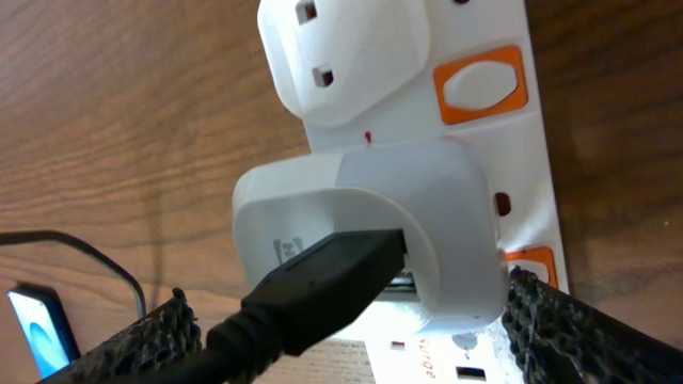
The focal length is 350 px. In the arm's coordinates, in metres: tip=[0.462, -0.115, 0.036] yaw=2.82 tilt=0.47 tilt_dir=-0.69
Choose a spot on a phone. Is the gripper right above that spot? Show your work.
Phone: pixel (34, 299)
Spot straight below the gripper: (391, 248)
Gap right in the image ≈ -0.305 m
Gap up in the image ≈ -0.108 m
Image right, in the arm's axes = (cos(yaw), sin(yaw)) = (cos(2.82), sin(2.82)) = (-0.949, 0.316)
Image up, in the arm's axes = (-sin(yaw), cos(yaw)) = (-0.316, -0.949)
Move = gap right × image right + gap up × image up = -0.305 × (-0.949, 0.316) + (-0.108) × (-0.316, -0.949) = (0.324, 0.006) m
New position = tip + move = (0.462, -0.115) + (0.324, 0.006) = (0.786, -0.109) m
Length of the move = √(0.324² + 0.006²) = 0.324 m
Lined up (within 0.02 m)? 0.324 ≥ 0.02, so no
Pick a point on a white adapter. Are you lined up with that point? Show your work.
White adapter: pixel (310, 196)
Spot straight below the gripper: (391, 248)
Gap right in the image ≈ -0.002 m
Gap up in the image ≈ 0.037 m
Image right, in the arm's axes = (cos(yaw), sin(yaw)) = (cos(2.82), sin(2.82)) = (-0.949, 0.316)
Image up, in the arm's axes = (-sin(yaw), cos(yaw)) = (-0.316, -0.949)
Move = gap right × image right + gap up × image up = -0.002 × (-0.949, 0.316) + 0.037 × (-0.316, -0.949) = (-0.010, -0.036) m
New position = tip + move = (0.462, -0.115) + (-0.010, -0.036) = (0.452, -0.151) m
Length of the move = √((-0.010)² + (-0.036)²) = 0.037 m
Lined up (within 0.02 m)? 0.037 ≥ 0.02, so no
